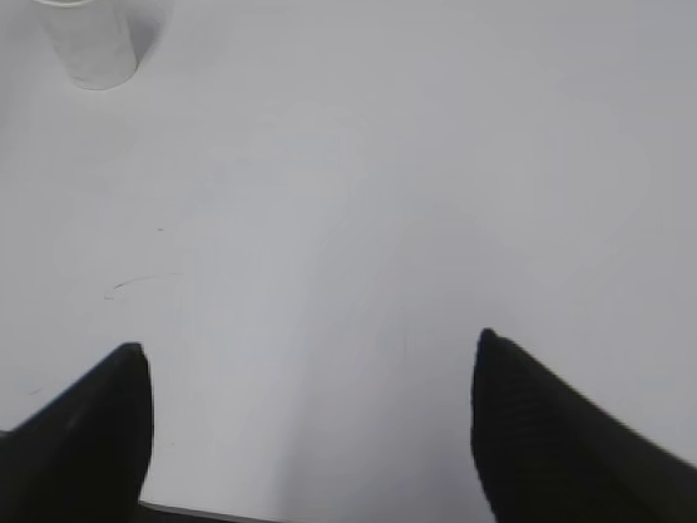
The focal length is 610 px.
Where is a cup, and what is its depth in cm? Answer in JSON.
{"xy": [82, 14], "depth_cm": 40.8}
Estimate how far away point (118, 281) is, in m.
0.390
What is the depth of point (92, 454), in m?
0.091
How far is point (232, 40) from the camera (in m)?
0.520
